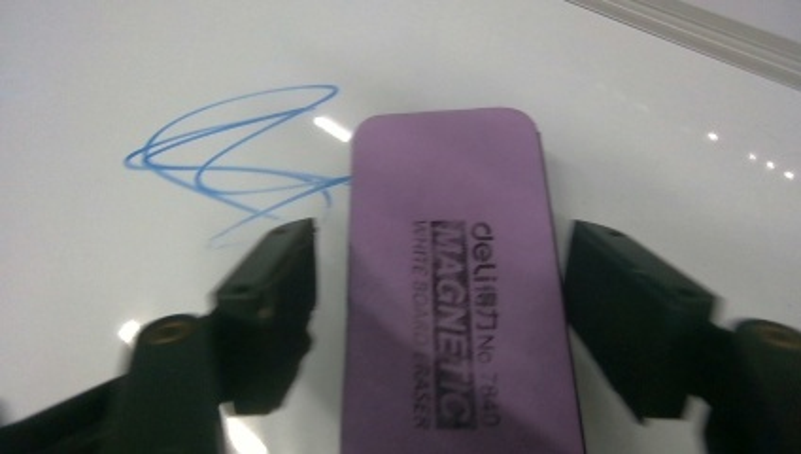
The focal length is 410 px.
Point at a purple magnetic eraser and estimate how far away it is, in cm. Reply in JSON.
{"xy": [460, 384], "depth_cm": 7.9}
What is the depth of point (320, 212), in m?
0.137
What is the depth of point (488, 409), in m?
0.077
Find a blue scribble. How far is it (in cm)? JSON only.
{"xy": [305, 184], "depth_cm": 14.1}
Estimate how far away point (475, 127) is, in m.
0.102
